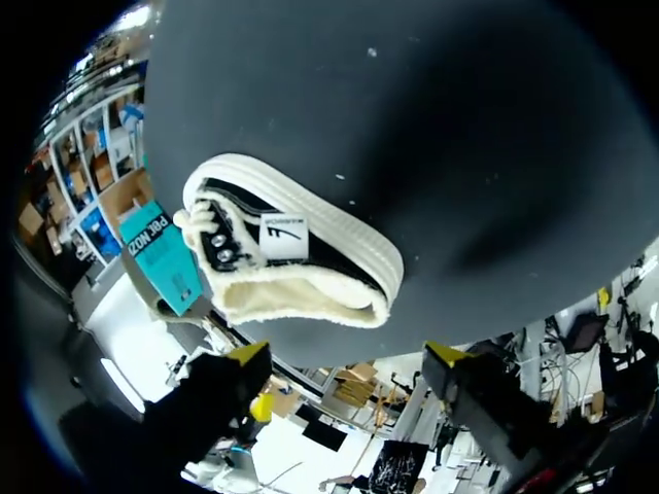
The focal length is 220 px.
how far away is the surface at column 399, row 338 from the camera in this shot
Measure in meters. 0.261 meters.
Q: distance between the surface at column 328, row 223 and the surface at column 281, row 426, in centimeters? 342.5 centimeters.
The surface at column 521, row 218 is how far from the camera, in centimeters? 10.4 centimeters.
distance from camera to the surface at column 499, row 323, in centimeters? 16.6 centimeters.
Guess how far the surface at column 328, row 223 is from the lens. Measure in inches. 6.5 inches.
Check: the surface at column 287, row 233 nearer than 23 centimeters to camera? Yes.
